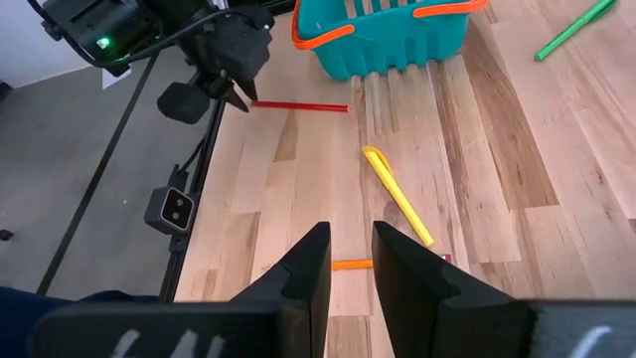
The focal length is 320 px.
<question>Tell me whether the jaws would still fall short of the orange pencil once pushed 70 mm along their axis.</question>
<answer>Yep.</answer>
<question>Tell me whether the jaws would still fall short of the yellow pen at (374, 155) once pushed 100 mm along their axis.</question>
<answer>Yep.</answer>
<question>What's the lateral misalignment of the yellow pen relative to the jaws in mm? A rough figure will do. Leave out the unit. Positive means right.</question>
<answer>+46</answer>
<question>wrist view, how much up or down to line the jaws with the orange pencil in mm? A rough figure will do. Leave out the unit. Count down as positive.</question>
<answer>+135</answer>
